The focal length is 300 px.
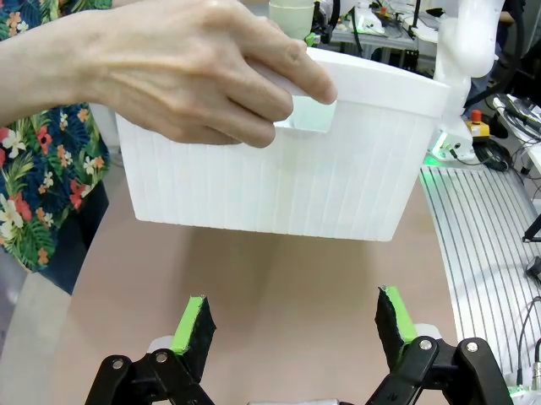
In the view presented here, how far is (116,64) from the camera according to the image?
0.122 m

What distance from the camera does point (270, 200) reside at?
11.07 inches

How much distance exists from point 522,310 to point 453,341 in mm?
345

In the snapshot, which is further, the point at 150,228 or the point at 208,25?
the point at 150,228

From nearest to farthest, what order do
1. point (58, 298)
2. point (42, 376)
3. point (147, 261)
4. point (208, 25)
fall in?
point (208, 25), point (147, 261), point (42, 376), point (58, 298)

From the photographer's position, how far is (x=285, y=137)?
23.8cm

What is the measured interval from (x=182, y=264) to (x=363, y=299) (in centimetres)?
28.0

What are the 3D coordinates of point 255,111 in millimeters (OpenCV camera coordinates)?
(-11, -57, 154)

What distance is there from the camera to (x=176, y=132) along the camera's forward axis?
14.6cm

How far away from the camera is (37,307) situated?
1.277 m

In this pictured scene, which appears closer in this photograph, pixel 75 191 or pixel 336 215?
pixel 336 215

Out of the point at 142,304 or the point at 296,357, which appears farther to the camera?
the point at 142,304

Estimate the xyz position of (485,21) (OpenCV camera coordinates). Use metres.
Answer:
(0.483, -0.460, 0.478)

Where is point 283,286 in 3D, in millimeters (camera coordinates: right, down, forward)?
(9, 98, 438)

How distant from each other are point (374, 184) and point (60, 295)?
67.52 inches

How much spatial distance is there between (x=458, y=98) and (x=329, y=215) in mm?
672

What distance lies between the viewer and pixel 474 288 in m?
0.572

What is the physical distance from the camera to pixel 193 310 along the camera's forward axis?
121 mm

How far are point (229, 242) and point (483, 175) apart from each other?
2.620 feet

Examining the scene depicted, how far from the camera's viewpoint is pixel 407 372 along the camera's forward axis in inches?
3.12

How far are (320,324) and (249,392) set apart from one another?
13.4cm

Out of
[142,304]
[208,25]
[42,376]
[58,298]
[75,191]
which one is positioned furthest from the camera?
[58,298]

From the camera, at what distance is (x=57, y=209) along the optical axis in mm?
473
